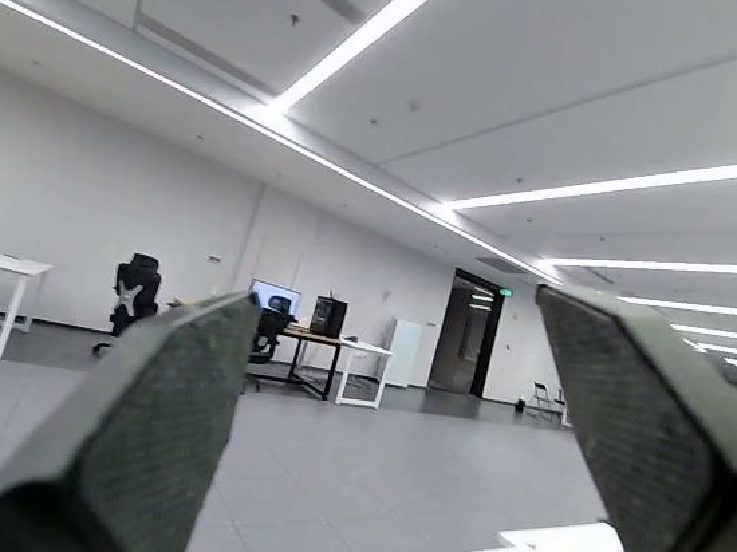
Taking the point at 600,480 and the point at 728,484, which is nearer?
the point at 728,484

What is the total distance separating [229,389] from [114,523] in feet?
0.106

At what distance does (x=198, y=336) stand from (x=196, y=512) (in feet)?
0.099

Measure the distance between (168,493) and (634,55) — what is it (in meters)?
2.590

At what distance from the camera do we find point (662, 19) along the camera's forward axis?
1.771 meters

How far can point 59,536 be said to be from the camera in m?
0.047

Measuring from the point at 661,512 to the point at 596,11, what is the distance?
2.367 m

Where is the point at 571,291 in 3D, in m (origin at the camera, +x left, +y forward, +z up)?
(-0.041, 0.081, -0.003)

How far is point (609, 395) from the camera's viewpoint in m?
0.068

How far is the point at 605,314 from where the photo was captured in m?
0.069

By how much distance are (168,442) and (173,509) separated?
0.011 meters

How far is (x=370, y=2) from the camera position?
2080 millimetres

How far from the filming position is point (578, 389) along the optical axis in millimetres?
77

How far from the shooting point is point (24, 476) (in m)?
0.044

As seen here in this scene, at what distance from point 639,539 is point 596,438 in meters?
0.015

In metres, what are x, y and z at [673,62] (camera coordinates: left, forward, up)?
(-1.464, 1.951, 1.027)

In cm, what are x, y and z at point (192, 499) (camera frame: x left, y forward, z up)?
(3.0, 6.9, -3.8)

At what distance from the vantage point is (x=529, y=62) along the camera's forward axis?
2202 millimetres

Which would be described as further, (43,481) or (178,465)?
(178,465)

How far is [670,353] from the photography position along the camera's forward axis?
6.0cm

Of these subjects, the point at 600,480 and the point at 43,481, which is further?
the point at 600,480
